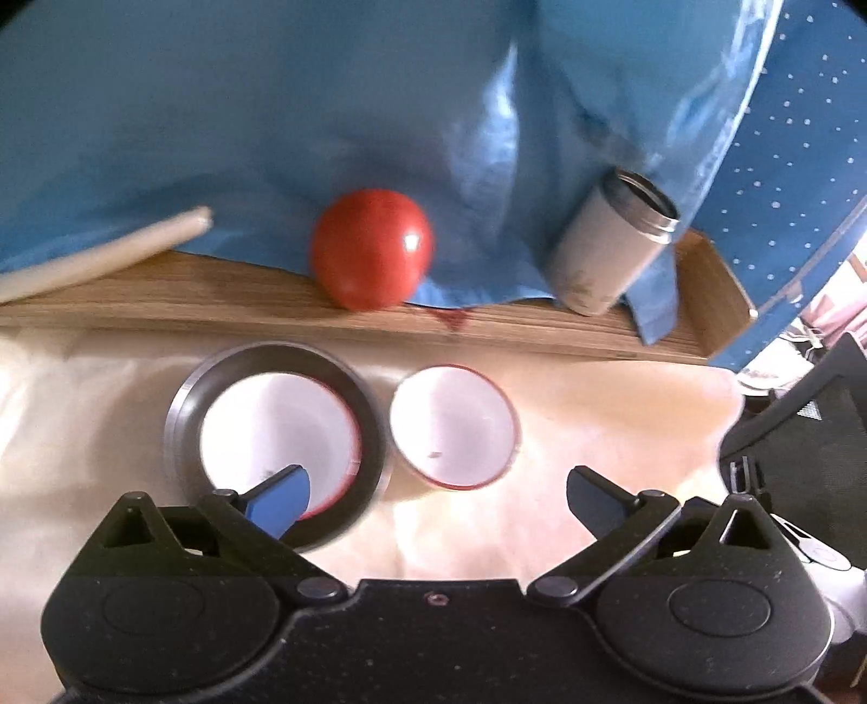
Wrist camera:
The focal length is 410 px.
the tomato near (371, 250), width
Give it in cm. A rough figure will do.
7 cm.
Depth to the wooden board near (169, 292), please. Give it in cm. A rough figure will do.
21 cm.
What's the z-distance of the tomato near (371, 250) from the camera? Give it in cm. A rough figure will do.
20 cm.
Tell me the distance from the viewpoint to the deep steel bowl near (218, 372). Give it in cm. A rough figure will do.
21 cm.
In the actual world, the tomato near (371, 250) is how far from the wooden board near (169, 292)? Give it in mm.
134 mm.
